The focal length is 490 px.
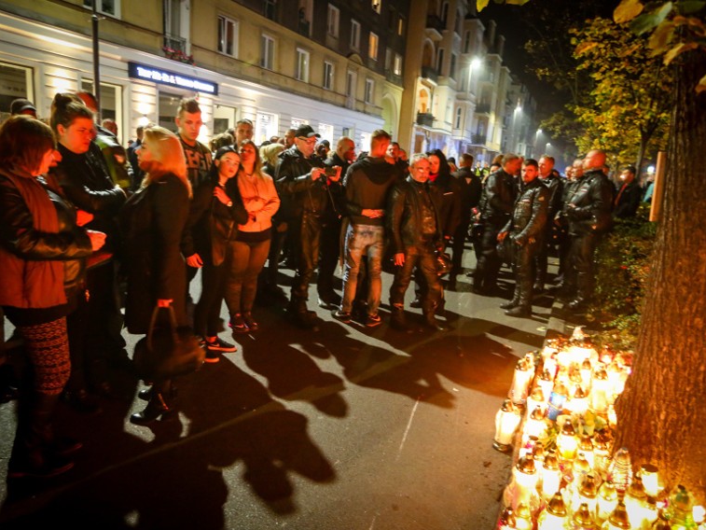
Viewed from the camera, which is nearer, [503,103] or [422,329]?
[422,329]

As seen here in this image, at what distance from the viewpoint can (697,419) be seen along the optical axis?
2.76m

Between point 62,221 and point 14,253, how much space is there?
0.32 metres

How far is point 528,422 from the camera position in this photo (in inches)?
130

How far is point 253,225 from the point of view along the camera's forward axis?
207 inches

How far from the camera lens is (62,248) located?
2725mm

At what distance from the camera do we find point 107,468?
3.10 metres

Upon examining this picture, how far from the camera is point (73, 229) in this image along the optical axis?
285 cm

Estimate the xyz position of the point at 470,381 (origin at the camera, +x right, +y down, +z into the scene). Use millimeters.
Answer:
(1196, 1184, 5024)

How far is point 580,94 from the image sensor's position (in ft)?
60.8

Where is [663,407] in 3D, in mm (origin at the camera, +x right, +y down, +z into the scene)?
(1751, 803, 2819)

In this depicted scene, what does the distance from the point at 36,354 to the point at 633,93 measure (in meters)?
14.0

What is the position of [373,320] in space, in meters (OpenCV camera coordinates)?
(0.27, 0.72, 6.39)

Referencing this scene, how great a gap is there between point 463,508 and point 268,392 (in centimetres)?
195

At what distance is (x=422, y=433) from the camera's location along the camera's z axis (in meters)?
3.92

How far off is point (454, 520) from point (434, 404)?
1508mm

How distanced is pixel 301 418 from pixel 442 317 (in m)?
3.61

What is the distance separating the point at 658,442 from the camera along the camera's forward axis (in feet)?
9.37

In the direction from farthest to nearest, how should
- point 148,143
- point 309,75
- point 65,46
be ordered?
1. point 309,75
2. point 65,46
3. point 148,143

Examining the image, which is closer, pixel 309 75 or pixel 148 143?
pixel 148 143

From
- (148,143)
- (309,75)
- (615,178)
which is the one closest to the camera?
(148,143)

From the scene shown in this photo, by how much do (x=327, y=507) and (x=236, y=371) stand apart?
2.02 m

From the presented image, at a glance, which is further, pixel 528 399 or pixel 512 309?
pixel 512 309
